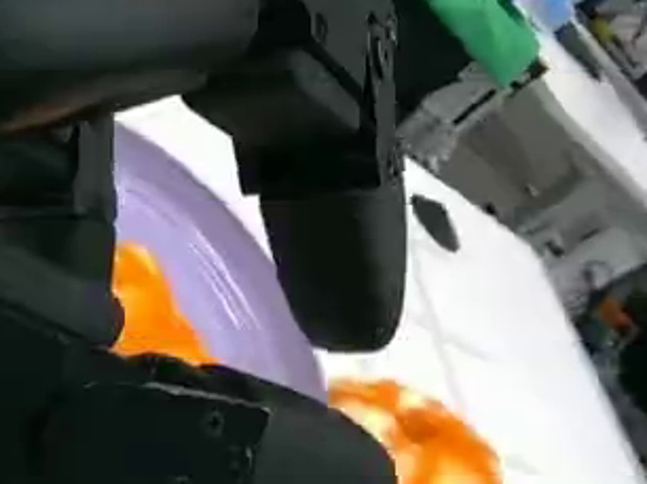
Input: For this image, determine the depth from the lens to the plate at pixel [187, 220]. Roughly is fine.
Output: 0.41 m
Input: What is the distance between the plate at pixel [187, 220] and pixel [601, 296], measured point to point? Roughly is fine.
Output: 2.43 m
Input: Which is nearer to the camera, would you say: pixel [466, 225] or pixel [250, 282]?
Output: Pixel [250, 282]
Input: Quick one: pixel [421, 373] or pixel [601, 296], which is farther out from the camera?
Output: Pixel [601, 296]
